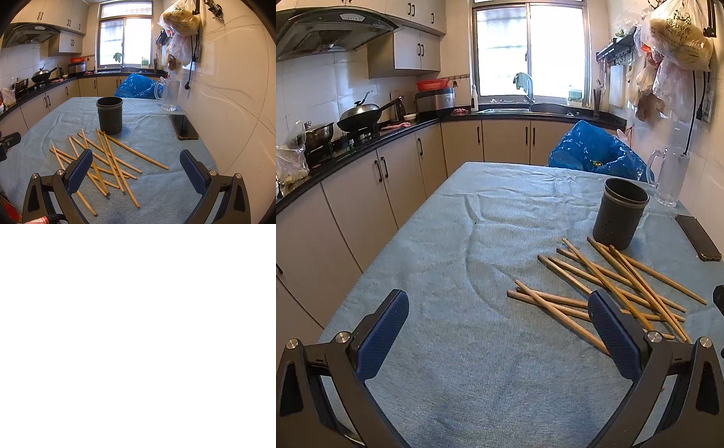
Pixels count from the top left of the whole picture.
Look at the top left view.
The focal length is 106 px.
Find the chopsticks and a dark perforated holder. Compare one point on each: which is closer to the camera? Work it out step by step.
Chopsticks: at (110, 161), depth ≈ 22.0 cm
Dark perforated holder: at (110, 115), depth ≈ 29.0 cm
Comparison: 22.0 < 29.0
Answer: chopsticks
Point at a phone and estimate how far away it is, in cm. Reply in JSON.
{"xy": [184, 127], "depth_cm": 36.1}
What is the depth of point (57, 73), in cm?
141.9
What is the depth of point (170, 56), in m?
0.842
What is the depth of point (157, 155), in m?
0.257
